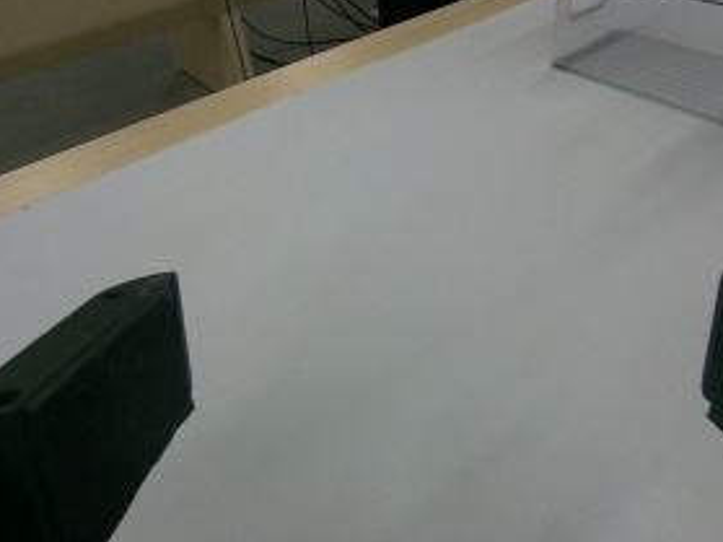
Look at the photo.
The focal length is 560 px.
Tell me which of point [164, 353] and point [501, 491] sits nearer to the lens.

point [164, 353]

Compute the depth of point [286, 496] in camera coordinates.

roughly 0.204 meters

Of the two, point [37, 172] and point [291, 53], which is closest to the camera?

point [37, 172]

Depth reading at point [439, 286]?

roughly 0.273 meters

Estimate the camera's range to point [60, 527].

roughly 0.066 meters

Distance from point [439, 286] to point [164, 353]?

roughly 0.198 meters

Estimate the true distance between point [291, 53] and point [37, 172].

roughly 1.784 meters

